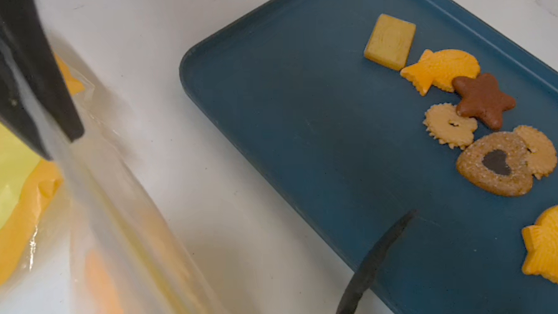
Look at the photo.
Prompt: If you could just squeeze the brown cookie seen at (491, 163) through an opening, would the blue tray seen at (320, 117) make it through that same opening?
Response: no

Prompt: Moving the brown cookie seen at (491, 163) the least distance sideways to touch a side border, which border, right or left, would it touch?
Response: right

Prompt: Suppose a gap were cut just big enough for the blue tray seen at (320, 117) to drop through. Could the brown cookie seen at (491, 163) be dropped through it?
Response: yes

Prompt: What sign is the brown cookie seen at (491, 163)'s horizontal offset from centre if leftward counts as positive, positive or negative?
Response: negative

